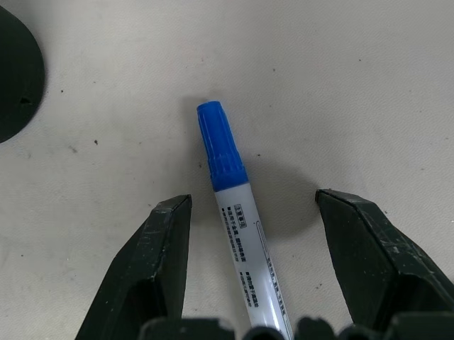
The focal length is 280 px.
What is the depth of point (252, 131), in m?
0.118
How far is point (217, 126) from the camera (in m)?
0.106
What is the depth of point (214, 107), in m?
0.108
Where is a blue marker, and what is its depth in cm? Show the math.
Pixel: (256, 273)
Edge pixels: (224, 227), (259, 218)
Span in the image = √((259 − 224)² + (227 − 218)²) = 36 px
True span ≈ 1.3 cm
Depth = focal length × true span / span in the image = 280 × 1.3 / 36 = 10.1 cm
